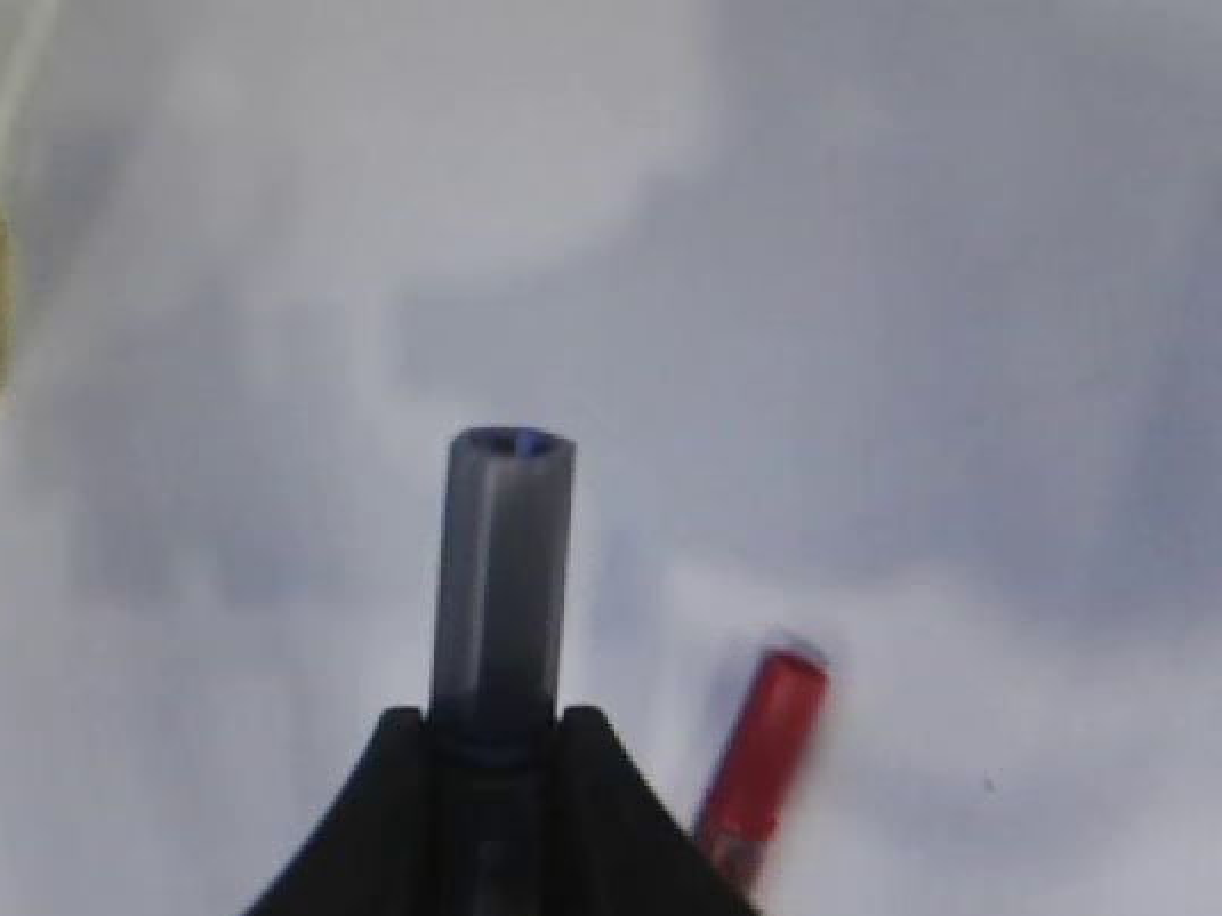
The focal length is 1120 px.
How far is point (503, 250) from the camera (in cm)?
23.0
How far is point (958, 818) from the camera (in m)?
0.201
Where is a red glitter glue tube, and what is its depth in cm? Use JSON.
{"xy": [789, 690], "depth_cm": 20.3}
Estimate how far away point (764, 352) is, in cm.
20.8
